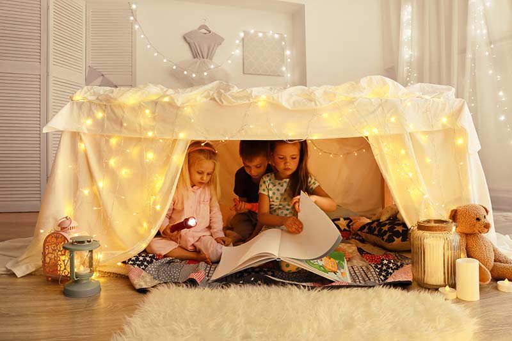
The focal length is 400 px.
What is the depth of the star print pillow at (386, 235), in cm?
170.9
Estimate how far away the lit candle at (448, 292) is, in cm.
121.5
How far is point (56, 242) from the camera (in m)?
1.411
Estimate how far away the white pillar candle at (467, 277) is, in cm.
120.4
